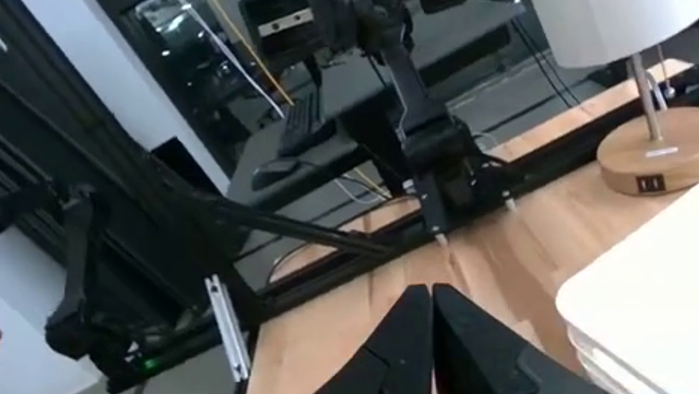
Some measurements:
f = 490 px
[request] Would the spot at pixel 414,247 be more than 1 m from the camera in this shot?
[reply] No.
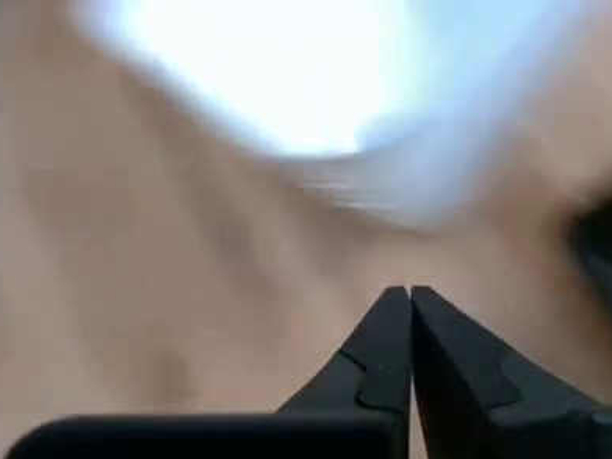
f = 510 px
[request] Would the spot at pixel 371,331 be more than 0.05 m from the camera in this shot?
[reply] Yes.
